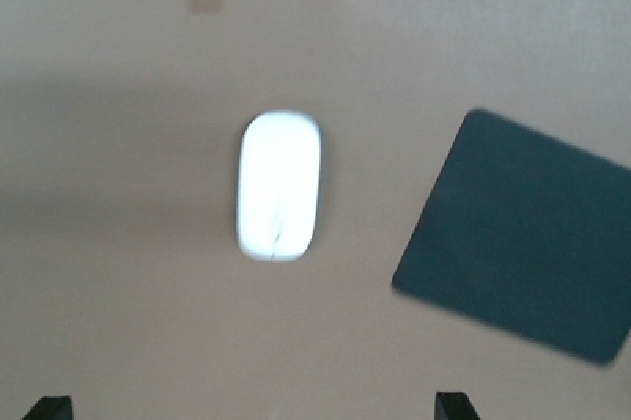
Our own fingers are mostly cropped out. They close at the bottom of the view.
Only counting the approach direction, the mouse is forward of the fingertip plane by 0.299 m.
For the jaws to point directly at the mouse, the camera frame direction is up.
